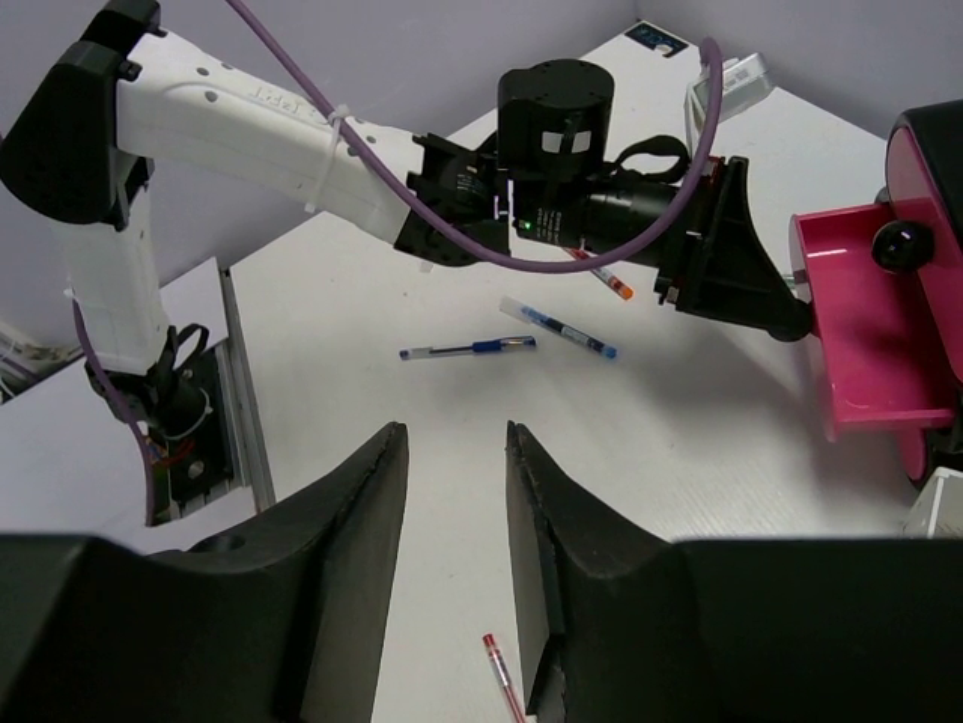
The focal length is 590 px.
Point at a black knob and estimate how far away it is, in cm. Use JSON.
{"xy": [905, 241], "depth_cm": 32.2}
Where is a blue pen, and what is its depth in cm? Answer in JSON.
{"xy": [513, 342], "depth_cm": 58.5}
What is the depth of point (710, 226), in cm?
35.9
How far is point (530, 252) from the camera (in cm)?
65.5
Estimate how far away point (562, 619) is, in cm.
6.8
